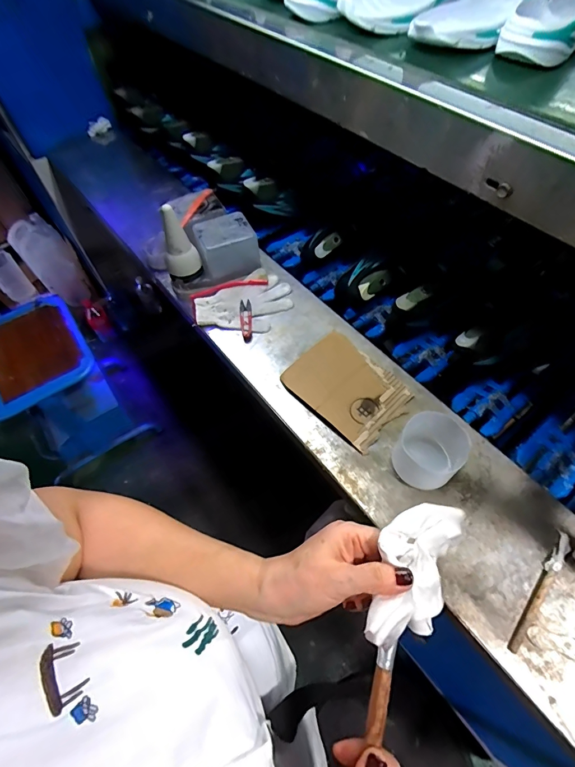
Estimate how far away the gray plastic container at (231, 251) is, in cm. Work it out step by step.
Edges: (218, 216), (237, 278)
True span ≈ 13.9 cm
Apparent span = √((237 - 218)² + (278 - 216)²) = 65 px
Focal length ≈ 380 px
Depth = focal length · true span / apparent span = 380 · 13.9 / 65 = 81.3 cm
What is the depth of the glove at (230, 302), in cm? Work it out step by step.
Edges: (198, 325), (290, 285)
True span ≈ 20.9 cm
Apparent span = √((290 - 198)² + (325 - 285)²) = 100 px
Depth = focal length · true span / apparent span = 380 · 20.9 / 100 = 79.4 cm
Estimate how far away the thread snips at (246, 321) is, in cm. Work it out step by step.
Edges: (247, 299), (248, 343)
True span ≈ 8.8 cm
Apparent span = √((248 - 247)² + (343 - 299)²) = 44 px
Depth = focal length · true span / apparent span = 380 · 8.8 / 44 = 76.0 cm
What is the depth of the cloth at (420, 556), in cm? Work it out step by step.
Edges: (424, 502), (389, 646)
True span ≈ 11.7 cm
Apparent span = √((424 - 389)² + (646 - 502)²) = 148 px
Depth = focal length · true span / apparent span = 380 · 11.7 / 148 = 30.0 cm
